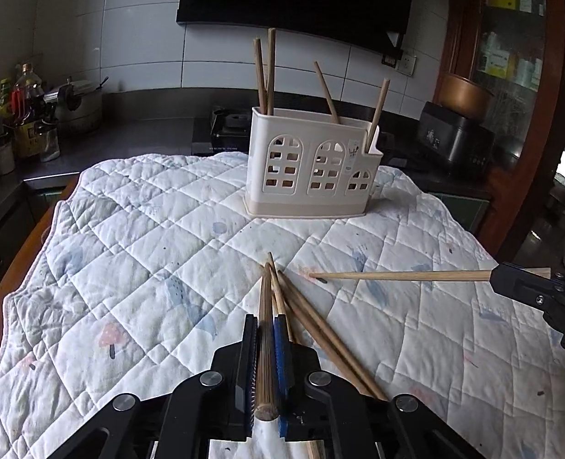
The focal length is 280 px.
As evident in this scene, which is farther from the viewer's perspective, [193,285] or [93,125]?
[93,125]

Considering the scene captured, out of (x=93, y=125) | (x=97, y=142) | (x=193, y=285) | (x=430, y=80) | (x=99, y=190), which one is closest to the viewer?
(x=193, y=285)

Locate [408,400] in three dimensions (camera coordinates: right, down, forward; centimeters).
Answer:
(3.7, 4.8, 6.4)

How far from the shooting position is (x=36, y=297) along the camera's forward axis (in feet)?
0.658

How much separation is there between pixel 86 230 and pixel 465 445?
0.420 meters

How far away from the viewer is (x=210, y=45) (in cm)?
87.7

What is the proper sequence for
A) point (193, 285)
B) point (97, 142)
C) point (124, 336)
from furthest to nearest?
point (97, 142), point (193, 285), point (124, 336)

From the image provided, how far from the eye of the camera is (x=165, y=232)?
0.337m

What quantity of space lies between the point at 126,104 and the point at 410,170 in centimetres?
103.7

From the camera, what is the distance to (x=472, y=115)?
83.2cm

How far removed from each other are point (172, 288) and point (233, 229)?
0.125 metres

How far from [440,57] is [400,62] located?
11.02 inches

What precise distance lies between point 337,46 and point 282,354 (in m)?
1.226

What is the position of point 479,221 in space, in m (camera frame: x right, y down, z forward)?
(0.824, -0.053, 0.975)

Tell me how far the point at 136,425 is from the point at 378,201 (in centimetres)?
51.6

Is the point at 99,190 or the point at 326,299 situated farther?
the point at 99,190

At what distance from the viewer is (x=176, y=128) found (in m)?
0.832

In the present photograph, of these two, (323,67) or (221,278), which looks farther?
(323,67)

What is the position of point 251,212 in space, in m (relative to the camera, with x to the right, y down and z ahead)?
(-0.043, -0.025, 0.399)

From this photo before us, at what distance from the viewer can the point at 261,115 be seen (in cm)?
32.2

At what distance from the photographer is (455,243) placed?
43.8 centimetres

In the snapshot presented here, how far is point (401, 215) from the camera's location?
0.478m

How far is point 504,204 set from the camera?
897mm
